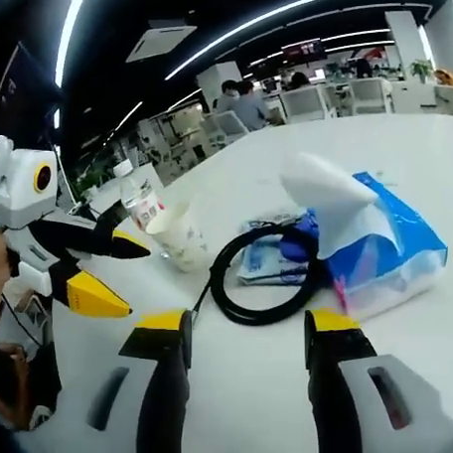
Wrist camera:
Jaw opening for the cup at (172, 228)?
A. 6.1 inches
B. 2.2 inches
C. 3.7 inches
B
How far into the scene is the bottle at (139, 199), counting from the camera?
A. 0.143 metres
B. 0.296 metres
B
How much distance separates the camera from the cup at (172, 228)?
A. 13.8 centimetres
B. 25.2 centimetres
B
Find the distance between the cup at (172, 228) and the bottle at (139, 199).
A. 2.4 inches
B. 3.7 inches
B
